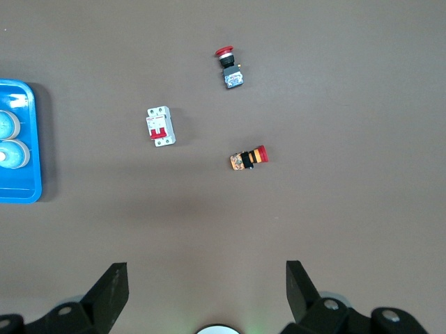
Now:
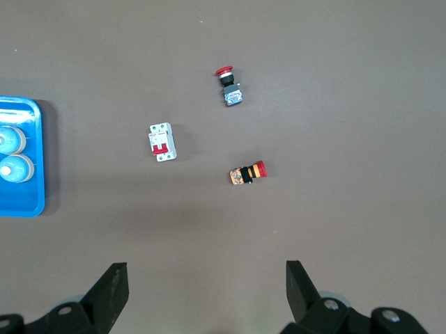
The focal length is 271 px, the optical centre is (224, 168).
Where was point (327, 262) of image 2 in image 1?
[329, 249]
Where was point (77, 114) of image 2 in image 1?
[72, 98]
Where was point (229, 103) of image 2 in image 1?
[229, 85]
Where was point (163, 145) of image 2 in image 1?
[161, 129]
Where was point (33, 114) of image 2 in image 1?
[26, 98]
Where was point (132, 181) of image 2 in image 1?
[130, 166]
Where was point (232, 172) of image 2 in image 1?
[232, 158]
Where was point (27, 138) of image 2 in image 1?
[21, 122]
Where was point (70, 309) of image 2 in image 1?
on the gripper
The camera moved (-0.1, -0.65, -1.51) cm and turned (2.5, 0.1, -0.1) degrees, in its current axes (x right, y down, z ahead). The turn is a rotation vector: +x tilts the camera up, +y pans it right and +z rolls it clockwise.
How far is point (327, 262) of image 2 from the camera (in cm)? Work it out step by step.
Match in image 1: (329, 249)
Lens distortion: small
With the camera's turn undone = (329, 249) rotated by (-2.5, -0.1, 0.1) degrees = (330, 262)
Disparity in x = 330 − 327 = 3 px, too small to triangulate
Depth ≈ 63.8 cm
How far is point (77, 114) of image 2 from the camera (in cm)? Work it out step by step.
Match in image 1: (72, 98)
Lens distortion: small
With the camera's turn undone = (72, 98) rotated by (-2.5, -0.1, 0.1) degrees = (73, 110)
Disparity in x = 73 − 77 = -4 px, too small to triangulate
Depth ≈ 59.8 cm
